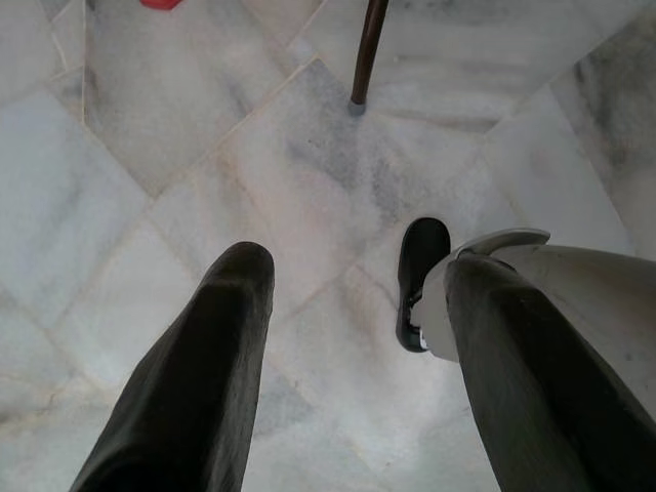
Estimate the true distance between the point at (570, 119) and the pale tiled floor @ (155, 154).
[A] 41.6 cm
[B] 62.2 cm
B

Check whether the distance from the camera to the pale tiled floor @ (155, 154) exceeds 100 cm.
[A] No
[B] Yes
A

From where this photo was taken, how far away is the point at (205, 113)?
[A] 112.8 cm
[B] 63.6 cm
B

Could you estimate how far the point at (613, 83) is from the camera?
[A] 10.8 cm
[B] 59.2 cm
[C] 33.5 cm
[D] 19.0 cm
B

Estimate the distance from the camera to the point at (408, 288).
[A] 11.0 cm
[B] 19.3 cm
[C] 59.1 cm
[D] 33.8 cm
C

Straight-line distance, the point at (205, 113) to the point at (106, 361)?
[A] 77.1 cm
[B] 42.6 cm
B

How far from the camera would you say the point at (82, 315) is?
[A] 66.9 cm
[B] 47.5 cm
A

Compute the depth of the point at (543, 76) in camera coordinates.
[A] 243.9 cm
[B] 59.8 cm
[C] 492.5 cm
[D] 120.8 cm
B

